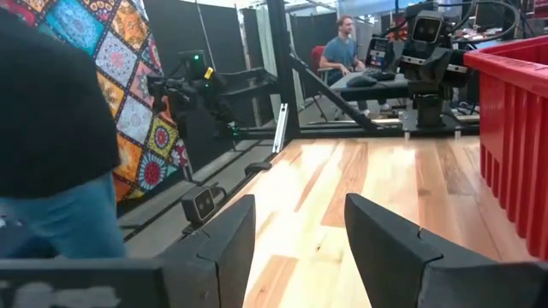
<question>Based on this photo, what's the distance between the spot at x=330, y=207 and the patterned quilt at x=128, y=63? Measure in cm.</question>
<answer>Roughly 223.2 centimetres in a straight line.</answer>
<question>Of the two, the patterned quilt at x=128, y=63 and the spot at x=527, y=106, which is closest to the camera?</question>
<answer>Should be the spot at x=527, y=106.</answer>
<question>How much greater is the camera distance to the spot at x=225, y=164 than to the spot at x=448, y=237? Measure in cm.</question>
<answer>By about 288.4 centimetres.</answer>
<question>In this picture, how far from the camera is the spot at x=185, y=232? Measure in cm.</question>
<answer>Somewhere near 44.9 centimetres.</answer>
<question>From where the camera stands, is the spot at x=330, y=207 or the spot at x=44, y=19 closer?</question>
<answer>I'd say the spot at x=330, y=207.</answer>
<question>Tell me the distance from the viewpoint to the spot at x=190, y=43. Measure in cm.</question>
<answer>Close to 277.6 centimetres.</answer>
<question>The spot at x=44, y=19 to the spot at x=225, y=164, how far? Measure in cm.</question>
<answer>I'd say 200.5 centimetres.</answer>
